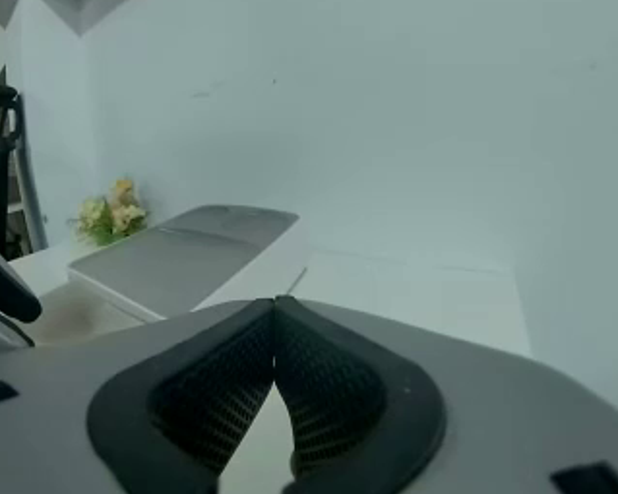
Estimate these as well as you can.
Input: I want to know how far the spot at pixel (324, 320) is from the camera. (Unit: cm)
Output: 9.6 centimetres
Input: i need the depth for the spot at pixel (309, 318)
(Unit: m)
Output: 0.097 metres
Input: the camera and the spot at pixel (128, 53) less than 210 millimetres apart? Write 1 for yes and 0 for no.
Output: 0
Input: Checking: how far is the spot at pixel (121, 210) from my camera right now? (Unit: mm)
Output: 546 millimetres
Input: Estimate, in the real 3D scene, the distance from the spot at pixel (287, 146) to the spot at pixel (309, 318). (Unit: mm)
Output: 393 millimetres
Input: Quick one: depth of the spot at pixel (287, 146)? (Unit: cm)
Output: 44.4 centimetres
